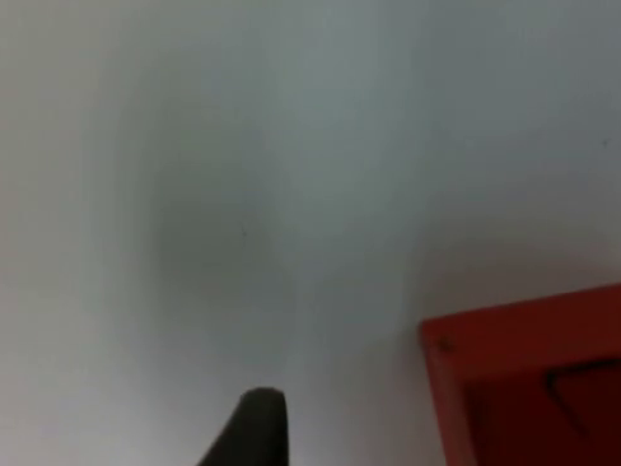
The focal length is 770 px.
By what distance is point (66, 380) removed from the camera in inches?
6.54

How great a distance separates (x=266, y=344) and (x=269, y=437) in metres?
0.068

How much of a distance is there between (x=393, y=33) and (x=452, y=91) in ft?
0.057

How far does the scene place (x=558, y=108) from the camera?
16.4 centimetres

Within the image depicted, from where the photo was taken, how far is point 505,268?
0.527ft

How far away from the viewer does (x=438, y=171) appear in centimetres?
16.4

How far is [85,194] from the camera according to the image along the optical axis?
166 millimetres

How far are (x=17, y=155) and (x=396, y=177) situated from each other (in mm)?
81

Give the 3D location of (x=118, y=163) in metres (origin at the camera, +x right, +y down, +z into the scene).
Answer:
(-0.041, -0.015, 0.166)

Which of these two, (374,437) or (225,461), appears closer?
(225,461)

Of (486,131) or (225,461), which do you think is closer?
(225,461)

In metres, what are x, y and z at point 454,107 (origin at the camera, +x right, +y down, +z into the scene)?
(0.031, -0.027, 0.164)

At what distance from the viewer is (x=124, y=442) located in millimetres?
166

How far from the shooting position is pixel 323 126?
6.43 inches

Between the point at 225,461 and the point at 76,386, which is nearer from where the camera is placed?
the point at 225,461

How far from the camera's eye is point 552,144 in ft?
0.537

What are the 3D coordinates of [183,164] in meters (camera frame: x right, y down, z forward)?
(-0.027, -0.015, 0.166)

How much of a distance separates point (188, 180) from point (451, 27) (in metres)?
0.064

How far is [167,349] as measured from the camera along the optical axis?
0.166 m

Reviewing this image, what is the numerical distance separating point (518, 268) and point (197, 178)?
70mm
